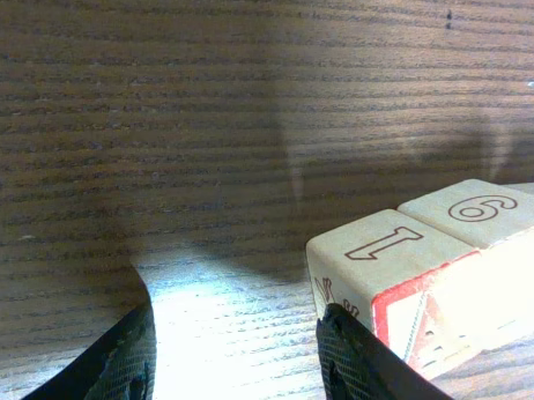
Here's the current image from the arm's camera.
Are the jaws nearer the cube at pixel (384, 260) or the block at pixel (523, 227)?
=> the cube
